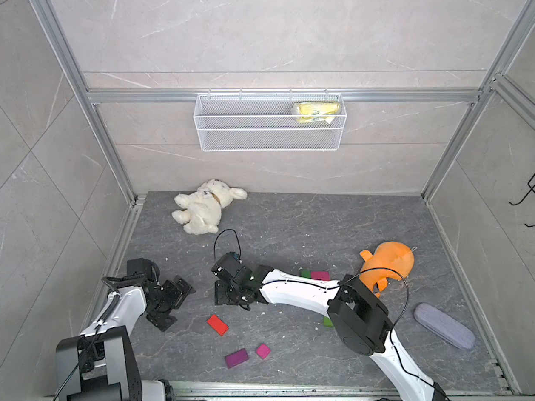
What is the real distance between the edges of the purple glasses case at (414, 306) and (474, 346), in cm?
17.1
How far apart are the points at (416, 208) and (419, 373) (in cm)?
73.2
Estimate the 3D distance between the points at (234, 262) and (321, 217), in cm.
51.8
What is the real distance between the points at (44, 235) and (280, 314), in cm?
66.3
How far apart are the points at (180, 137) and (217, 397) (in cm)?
80.6
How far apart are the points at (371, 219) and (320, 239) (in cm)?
22.1
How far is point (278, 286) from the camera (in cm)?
65.6
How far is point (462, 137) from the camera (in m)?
1.03
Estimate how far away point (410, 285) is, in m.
0.99
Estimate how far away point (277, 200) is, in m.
1.23
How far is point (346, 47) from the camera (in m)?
0.85
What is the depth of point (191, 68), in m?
0.89
